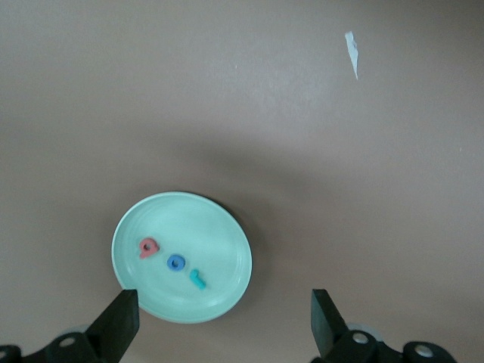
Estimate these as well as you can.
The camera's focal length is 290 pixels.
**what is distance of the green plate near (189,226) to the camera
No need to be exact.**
42 centimetres.

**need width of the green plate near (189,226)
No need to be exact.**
20 centimetres

